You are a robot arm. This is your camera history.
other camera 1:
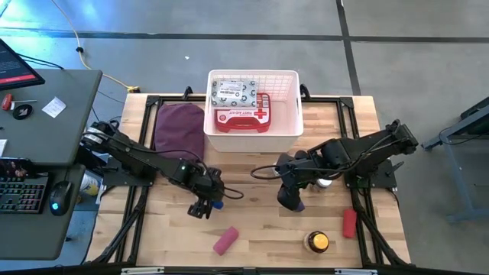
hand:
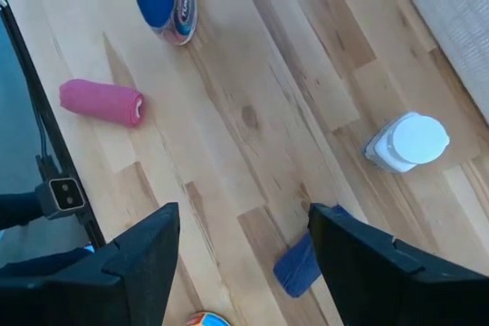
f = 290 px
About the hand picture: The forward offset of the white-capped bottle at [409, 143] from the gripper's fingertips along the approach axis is 13cm.
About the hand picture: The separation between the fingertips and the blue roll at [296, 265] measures 23cm.
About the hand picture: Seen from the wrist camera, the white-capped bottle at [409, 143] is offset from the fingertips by 14cm to the right.
